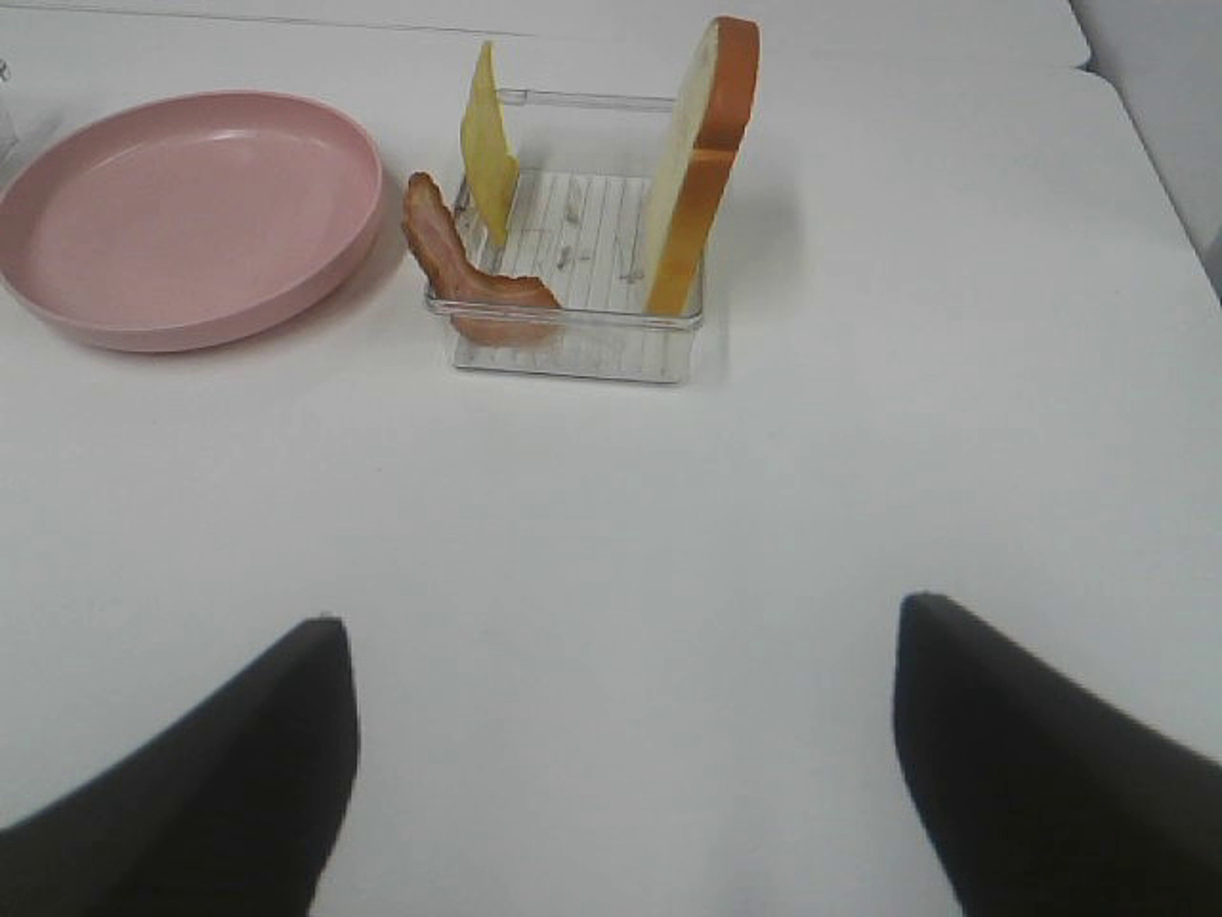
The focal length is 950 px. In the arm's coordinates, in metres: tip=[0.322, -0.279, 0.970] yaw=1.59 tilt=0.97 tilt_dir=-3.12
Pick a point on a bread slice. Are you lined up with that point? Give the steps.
Bread slice: pixel (715, 100)
Spot straight below the gripper: below the picture
Error right in the picture ≈ 0.050 m
Error up in the picture ≈ 0.307 m
Picture right, in the arm's axes = (cos(yaw), sin(yaw)) = (cos(1.59), sin(1.59)) = (-0.019, 1.000)
Picture up, in the arm's axes = (-sin(yaw), cos(yaw)) = (-1.000, -0.019)
Move = error right × picture right + error up × picture up = 0.050 × (-0.019, 1.000) + 0.307 × (-1.000, -0.019) = (-0.308, 0.044) m
Goal = tip + move = (0.322, -0.279) + (-0.308, 0.044) = (0.014, -0.235) m
Distance to move = √((-0.308)² + 0.044²) = 0.311 m
Lined up (within 0.02 m)? 0.311 ≥ 0.02, so no
